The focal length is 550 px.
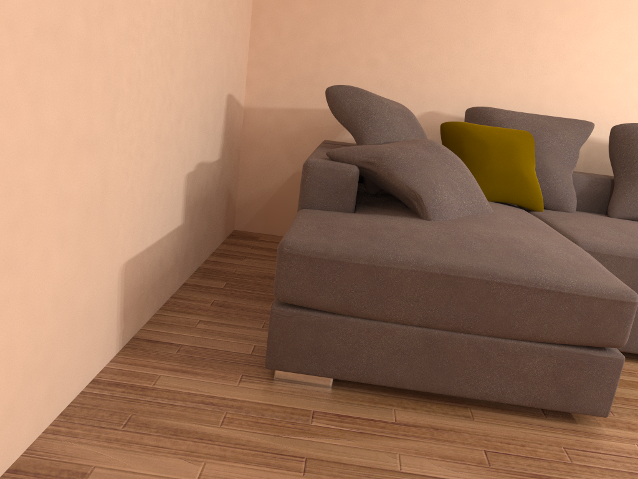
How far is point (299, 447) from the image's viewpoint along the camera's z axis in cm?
171

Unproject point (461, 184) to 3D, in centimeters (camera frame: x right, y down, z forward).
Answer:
(67, -26, 259)

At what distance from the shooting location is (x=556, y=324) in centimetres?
192

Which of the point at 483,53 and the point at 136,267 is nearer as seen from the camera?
the point at 136,267

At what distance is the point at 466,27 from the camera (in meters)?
3.64

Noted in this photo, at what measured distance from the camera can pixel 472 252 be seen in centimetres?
201

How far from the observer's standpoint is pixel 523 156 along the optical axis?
10.4 ft

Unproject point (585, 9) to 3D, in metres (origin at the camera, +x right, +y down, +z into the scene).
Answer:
(1.72, -1.48, 3.56)

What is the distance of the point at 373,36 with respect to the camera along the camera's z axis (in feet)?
12.1

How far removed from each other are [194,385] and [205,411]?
0.17 metres

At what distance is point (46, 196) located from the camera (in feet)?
4.88

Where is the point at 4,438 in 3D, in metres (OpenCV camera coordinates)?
(-0.82, 0.52, 1.44)

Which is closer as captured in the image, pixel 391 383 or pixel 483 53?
pixel 391 383

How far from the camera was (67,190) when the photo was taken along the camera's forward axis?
5.23ft

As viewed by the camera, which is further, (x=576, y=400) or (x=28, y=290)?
(x=576, y=400)

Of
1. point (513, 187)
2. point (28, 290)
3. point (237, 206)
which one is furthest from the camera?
point (237, 206)

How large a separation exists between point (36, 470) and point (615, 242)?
2.44m

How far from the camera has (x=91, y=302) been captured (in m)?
1.85

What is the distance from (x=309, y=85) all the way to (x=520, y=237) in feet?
6.80

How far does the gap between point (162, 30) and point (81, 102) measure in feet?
2.28

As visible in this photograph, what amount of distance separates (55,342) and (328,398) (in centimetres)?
93

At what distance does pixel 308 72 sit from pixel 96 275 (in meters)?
2.40

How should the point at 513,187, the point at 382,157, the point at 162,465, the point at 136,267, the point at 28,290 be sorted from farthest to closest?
the point at 513,187 → the point at 382,157 → the point at 136,267 → the point at 162,465 → the point at 28,290
